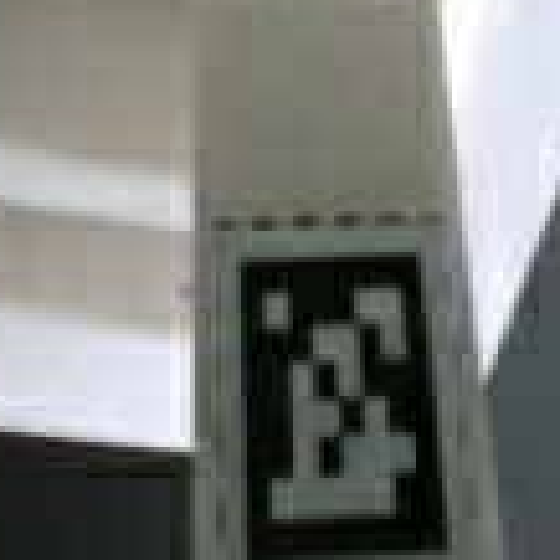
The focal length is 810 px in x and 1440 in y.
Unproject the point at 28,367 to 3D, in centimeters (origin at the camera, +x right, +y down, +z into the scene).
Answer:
(-4.7, 0.9, 14.9)

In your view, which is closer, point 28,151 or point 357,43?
point 357,43

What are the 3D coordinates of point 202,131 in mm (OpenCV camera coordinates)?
(-9, -10, 97)

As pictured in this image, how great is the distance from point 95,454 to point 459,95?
0.115m

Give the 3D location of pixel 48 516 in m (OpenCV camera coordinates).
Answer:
(-0.062, 0.036, 0.214)

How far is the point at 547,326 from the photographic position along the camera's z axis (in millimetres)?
196

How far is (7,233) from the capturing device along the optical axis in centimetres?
14.8

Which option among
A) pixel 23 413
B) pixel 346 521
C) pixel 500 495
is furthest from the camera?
pixel 500 495

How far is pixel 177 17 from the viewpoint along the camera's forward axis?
146 millimetres

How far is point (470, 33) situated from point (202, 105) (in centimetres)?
4.5

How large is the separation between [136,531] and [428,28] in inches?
5.62

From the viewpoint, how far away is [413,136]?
97 mm

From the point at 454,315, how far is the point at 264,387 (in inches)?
0.85

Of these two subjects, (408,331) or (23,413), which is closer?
(408,331)

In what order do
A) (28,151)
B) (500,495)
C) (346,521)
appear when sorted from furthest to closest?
(500,495)
(28,151)
(346,521)

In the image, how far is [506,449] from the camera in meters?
0.216

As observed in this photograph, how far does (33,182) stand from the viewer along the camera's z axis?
0.131m

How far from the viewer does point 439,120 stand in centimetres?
9.7

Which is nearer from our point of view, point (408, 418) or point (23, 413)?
point (408, 418)

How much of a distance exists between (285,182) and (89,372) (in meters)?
0.068

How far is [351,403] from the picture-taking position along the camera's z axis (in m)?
0.087

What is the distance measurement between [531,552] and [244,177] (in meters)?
0.171

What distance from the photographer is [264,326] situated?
0.292 feet
